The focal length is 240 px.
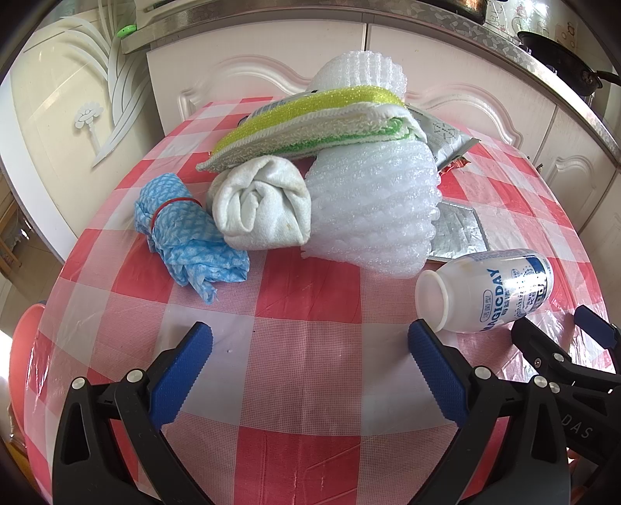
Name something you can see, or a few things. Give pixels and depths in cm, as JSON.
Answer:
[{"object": "yellow-green sponge cloth", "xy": [311, 117], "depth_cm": 8.9}, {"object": "rolled white towel", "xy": [264, 202], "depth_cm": 8.2}, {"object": "blue rag", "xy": [186, 233], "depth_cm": 10.2}]

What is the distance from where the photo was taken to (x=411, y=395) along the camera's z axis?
9.5 cm

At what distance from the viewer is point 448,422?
0.277 ft

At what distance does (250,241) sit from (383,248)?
5.5 centimetres

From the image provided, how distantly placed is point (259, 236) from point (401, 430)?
0.354 feet

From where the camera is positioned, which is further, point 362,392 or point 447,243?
point 447,243

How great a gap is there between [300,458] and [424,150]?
151mm

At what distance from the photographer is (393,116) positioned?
0.255 ft

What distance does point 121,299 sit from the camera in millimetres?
120

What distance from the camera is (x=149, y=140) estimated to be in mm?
440

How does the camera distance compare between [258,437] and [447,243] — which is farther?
[447,243]

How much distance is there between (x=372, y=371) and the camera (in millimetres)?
103

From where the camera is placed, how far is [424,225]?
0.298ft

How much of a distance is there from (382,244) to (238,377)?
9.1 cm

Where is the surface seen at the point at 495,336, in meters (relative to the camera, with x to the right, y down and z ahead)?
(0.113, 0.049, 0.110)

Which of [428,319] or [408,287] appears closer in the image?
[428,319]

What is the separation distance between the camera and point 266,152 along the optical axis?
0.113 m

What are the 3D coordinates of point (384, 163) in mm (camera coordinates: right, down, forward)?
(31, -40, 94)
